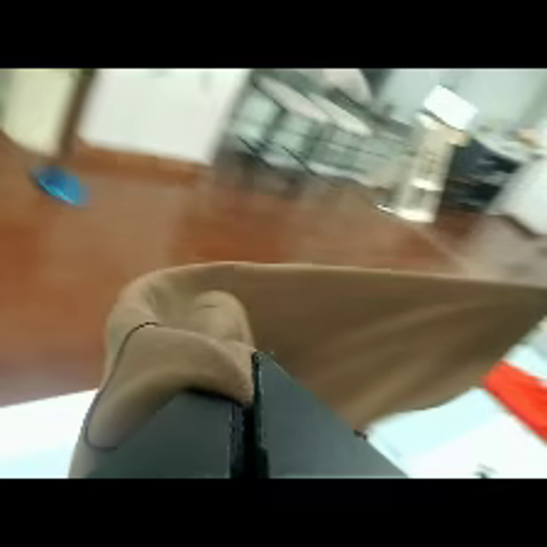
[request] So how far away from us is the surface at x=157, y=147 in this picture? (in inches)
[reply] 114.2 in
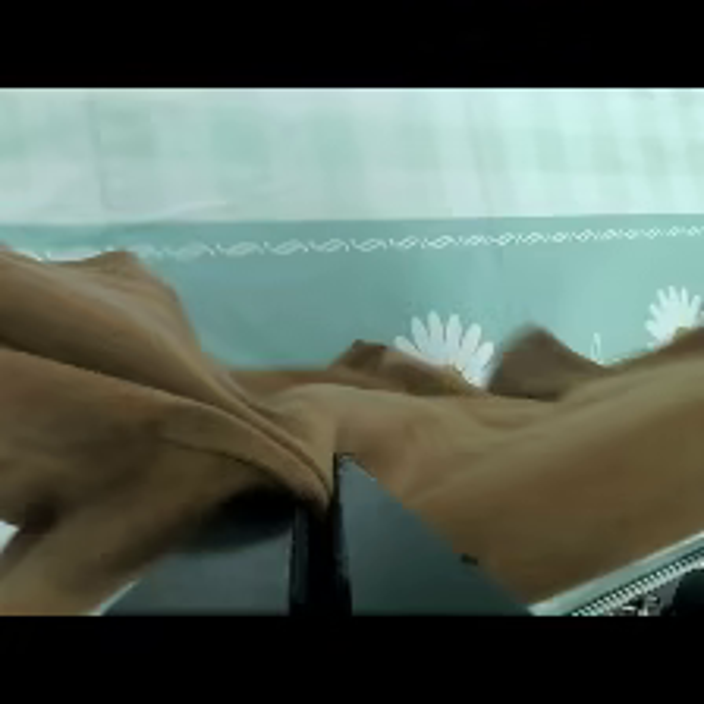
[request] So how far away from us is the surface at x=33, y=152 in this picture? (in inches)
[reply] 16.3 in
